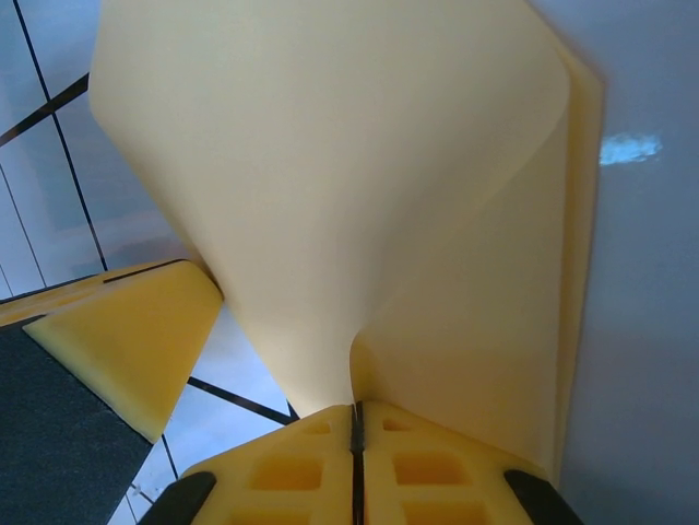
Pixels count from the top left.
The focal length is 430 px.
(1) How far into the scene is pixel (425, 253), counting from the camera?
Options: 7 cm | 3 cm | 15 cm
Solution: 7 cm
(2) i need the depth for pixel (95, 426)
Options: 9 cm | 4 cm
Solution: 9 cm
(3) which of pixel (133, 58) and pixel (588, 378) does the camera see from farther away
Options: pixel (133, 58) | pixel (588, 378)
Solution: pixel (133, 58)
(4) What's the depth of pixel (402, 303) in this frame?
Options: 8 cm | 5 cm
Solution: 8 cm
